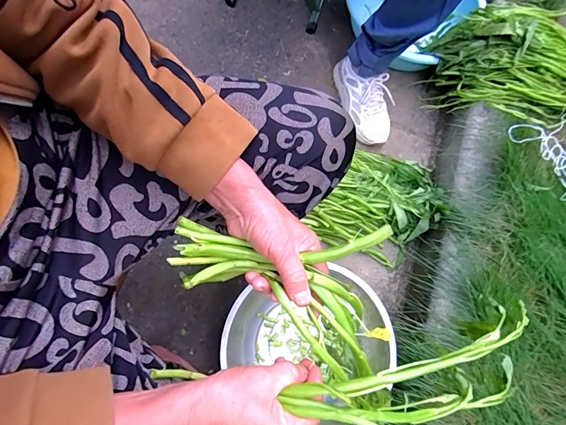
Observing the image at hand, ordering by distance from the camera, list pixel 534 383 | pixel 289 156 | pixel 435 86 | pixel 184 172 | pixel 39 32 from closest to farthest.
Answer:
pixel 39 32 → pixel 184 172 → pixel 289 156 → pixel 534 383 → pixel 435 86

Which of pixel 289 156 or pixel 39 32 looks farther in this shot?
pixel 289 156

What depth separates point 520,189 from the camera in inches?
28.25

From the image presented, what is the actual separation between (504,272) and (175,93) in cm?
65.2

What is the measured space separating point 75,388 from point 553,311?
2.608ft

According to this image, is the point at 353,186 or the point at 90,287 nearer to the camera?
the point at 90,287

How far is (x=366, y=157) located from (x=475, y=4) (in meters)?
0.486

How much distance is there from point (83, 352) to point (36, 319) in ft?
0.165

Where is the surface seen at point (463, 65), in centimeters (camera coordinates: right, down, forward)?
(40.3, -32.8, 81.1)

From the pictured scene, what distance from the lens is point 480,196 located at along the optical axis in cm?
72.0

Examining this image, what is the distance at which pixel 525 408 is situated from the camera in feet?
2.113

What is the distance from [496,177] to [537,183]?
0.347 ft

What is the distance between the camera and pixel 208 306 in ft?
2.437

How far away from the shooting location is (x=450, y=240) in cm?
71.5

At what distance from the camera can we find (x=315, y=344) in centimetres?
32.8

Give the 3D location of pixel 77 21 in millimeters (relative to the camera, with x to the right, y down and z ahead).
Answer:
(-157, -146, 277)

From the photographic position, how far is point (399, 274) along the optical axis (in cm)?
81.6

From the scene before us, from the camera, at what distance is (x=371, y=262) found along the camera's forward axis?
0.815 meters

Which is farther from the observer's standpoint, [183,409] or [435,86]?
[435,86]

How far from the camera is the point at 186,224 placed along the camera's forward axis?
33.9 centimetres

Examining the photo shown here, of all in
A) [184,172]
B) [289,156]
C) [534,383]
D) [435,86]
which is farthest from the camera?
[435,86]

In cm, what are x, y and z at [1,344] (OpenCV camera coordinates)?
(-23.2, 10.9, 29.8)

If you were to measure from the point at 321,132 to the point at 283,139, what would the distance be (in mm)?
42
